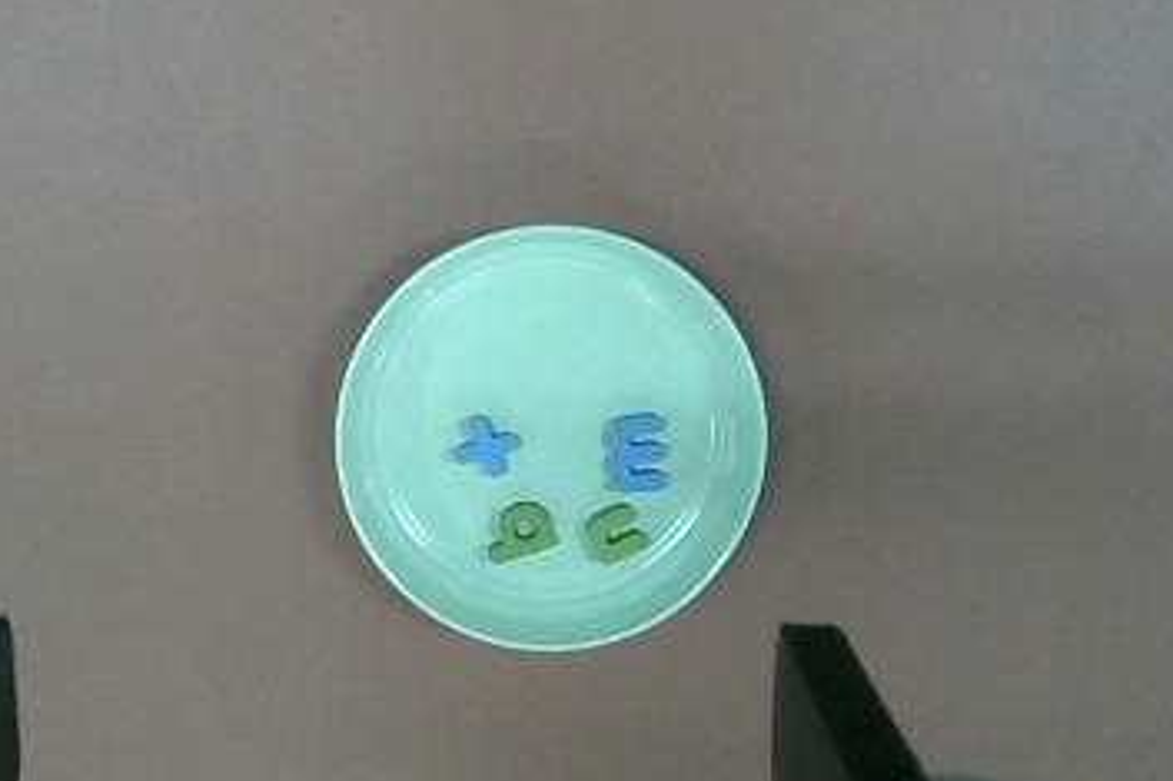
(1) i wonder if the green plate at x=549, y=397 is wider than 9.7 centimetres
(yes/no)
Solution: yes
